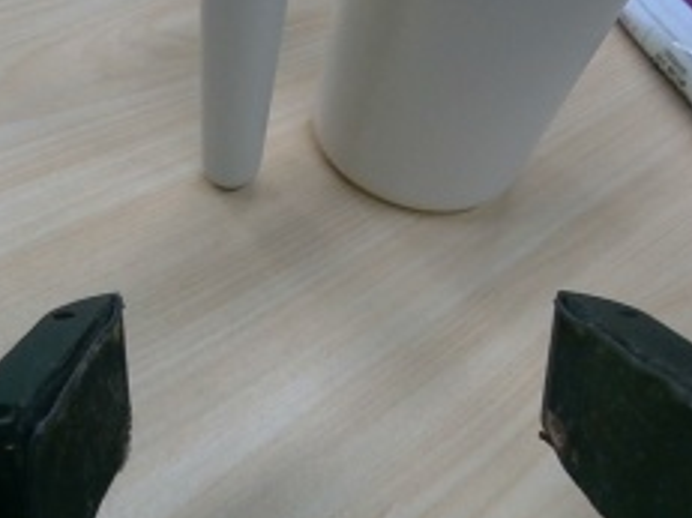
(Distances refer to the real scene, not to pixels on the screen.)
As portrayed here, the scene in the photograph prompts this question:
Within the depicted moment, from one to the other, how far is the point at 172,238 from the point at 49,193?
38mm

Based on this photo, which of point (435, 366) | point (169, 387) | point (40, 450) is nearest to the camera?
point (40, 450)

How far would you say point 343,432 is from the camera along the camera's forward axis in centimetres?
15.4

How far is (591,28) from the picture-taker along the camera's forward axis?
163 mm

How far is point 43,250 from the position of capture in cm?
16.7

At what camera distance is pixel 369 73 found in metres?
0.18

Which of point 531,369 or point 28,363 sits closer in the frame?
point 28,363

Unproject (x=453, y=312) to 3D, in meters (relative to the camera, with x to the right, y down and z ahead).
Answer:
(0.030, 0.015, 0.185)

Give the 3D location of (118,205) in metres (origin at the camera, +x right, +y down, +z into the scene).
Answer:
(-0.065, -0.015, 0.183)

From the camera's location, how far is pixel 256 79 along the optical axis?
160mm

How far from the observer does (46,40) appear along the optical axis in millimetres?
222

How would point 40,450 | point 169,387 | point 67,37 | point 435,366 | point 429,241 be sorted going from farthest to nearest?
point 67,37, point 429,241, point 435,366, point 169,387, point 40,450

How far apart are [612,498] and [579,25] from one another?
0.12 meters

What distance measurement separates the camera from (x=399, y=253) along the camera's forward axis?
19.5cm

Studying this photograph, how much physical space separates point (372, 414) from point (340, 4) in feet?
0.36

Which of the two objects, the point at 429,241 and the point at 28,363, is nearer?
the point at 28,363

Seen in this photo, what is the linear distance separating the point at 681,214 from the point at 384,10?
13.7cm

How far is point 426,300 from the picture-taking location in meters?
0.19

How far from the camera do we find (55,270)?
0.537 ft

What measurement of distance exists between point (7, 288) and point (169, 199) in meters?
0.05

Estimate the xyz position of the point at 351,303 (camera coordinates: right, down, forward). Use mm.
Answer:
(1, 12, 179)

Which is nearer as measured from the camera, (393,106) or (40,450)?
(40,450)

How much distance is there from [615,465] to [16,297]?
13.8 cm
